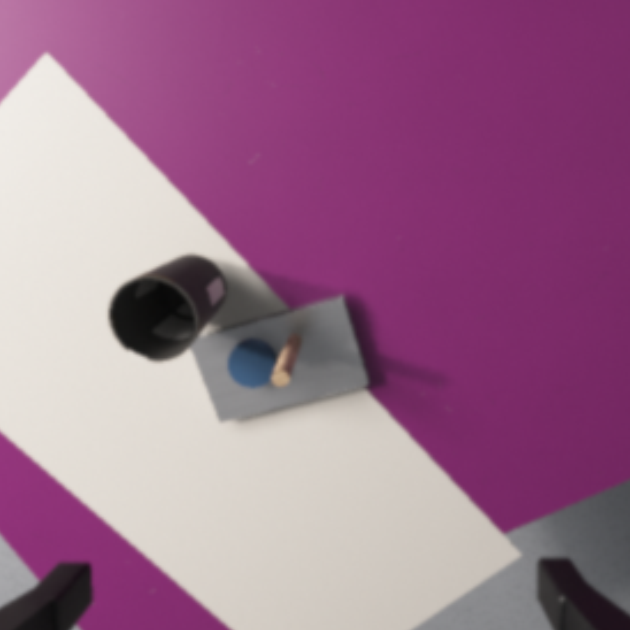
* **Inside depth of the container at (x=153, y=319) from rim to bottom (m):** 0.075 m
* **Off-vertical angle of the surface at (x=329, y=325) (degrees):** 90°
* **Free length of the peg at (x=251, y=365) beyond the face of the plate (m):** 0.010 m
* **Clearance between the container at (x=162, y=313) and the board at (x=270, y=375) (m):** 0.010 m
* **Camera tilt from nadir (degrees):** 17°
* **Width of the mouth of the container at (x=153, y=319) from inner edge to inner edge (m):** 0.047 m
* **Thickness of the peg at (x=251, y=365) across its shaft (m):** 0.032 m
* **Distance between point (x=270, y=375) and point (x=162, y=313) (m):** 0.081 m
